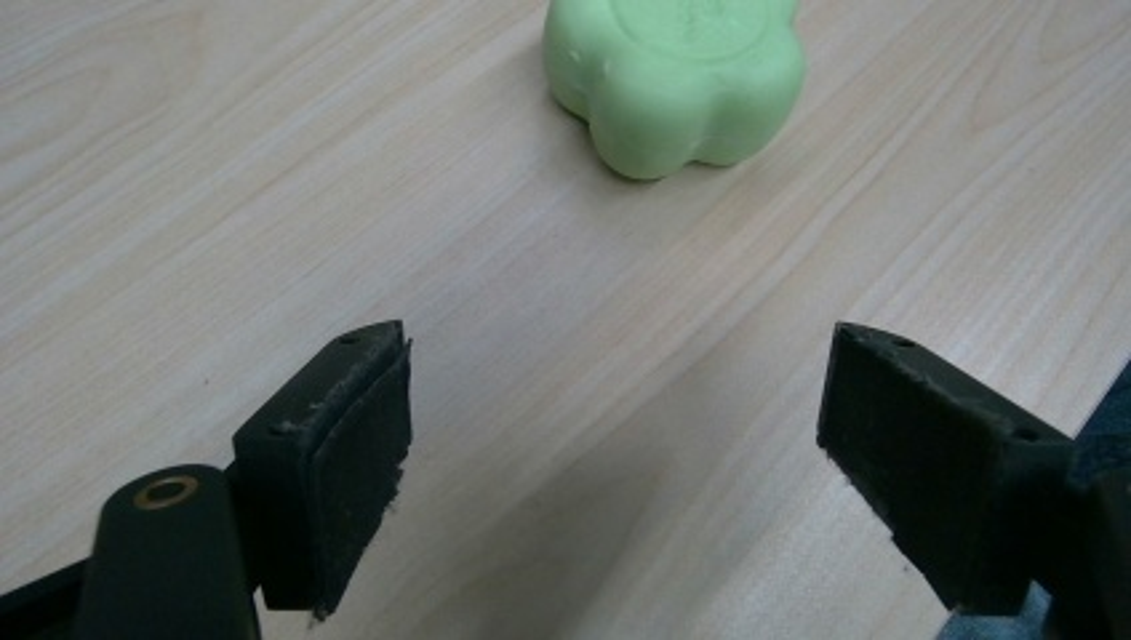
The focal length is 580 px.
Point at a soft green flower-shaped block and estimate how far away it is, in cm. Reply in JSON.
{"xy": [676, 78], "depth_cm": 12.9}
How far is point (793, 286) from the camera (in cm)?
15.2
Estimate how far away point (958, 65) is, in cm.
17.9
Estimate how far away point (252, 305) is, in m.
0.14
